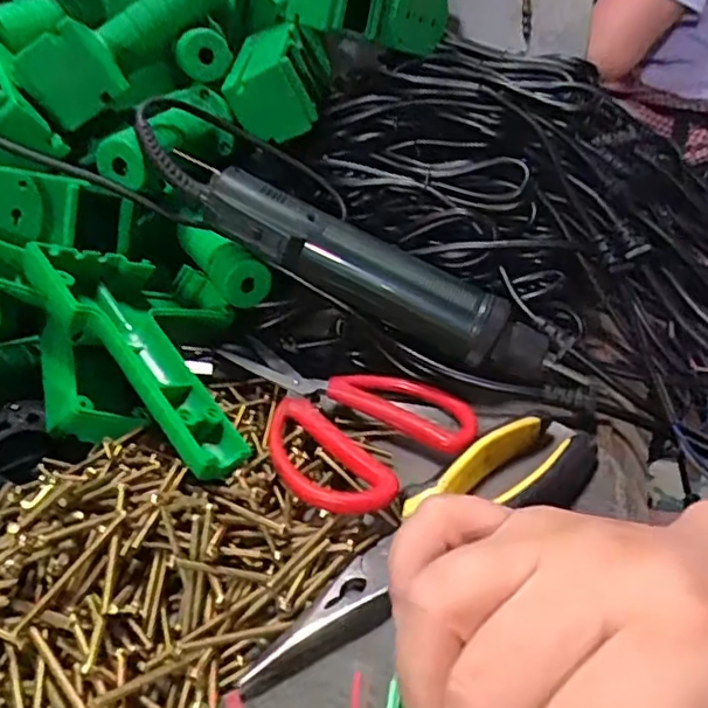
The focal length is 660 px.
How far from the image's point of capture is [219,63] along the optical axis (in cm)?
45.0

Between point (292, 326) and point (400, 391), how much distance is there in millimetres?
120

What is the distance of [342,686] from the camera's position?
24.2cm

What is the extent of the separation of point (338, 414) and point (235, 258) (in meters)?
0.117

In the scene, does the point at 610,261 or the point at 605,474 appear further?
the point at 610,261

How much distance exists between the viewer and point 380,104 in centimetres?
47.2

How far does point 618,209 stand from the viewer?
432mm

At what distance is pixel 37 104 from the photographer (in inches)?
16.16

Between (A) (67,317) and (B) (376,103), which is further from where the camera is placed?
(B) (376,103)

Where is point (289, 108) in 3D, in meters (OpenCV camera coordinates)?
(-0.044, -0.166, 0.447)

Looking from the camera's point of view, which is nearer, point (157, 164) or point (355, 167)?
point (157, 164)

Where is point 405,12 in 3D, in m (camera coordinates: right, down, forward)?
(0.037, -0.245, 0.473)

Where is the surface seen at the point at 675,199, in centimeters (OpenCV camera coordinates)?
(25.2, -12.1, 51.7)

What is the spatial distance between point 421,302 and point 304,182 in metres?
0.156

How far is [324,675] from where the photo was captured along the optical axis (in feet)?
0.808

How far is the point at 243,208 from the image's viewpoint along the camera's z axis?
1.229ft

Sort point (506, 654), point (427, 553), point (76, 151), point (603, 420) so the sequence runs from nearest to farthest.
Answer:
point (506, 654)
point (427, 553)
point (603, 420)
point (76, 151)

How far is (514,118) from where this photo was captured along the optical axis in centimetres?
43.5

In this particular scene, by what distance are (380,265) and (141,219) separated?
17.9 cm

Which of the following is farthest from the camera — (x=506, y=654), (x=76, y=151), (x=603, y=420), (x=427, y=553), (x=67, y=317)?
(x=76, y=151)

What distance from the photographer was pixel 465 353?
0.381 meters

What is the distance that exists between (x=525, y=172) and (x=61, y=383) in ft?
1.038

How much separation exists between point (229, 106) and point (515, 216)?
0.697 feet
